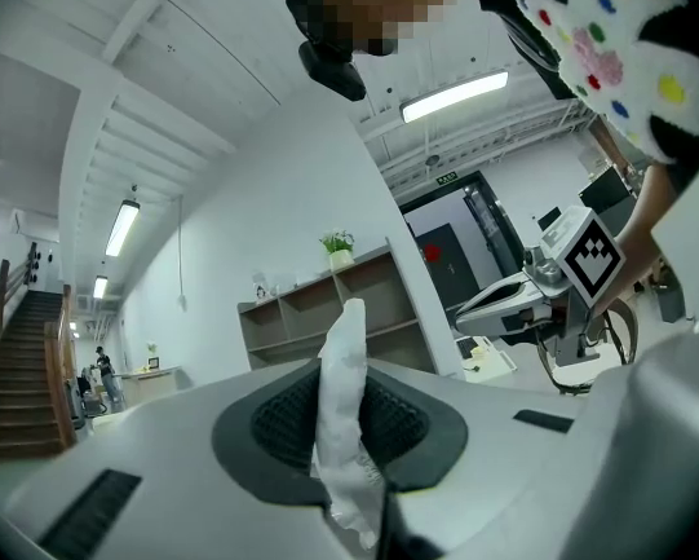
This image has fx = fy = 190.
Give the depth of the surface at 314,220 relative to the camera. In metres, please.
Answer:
1.005 metres
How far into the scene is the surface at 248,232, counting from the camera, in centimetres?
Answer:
118.4 centimetres
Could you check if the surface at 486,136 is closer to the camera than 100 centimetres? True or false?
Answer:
False
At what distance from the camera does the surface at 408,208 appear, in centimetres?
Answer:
358.0 centimetres
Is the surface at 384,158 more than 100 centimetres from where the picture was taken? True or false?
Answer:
True
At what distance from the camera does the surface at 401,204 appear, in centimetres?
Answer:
356.7 centimetres
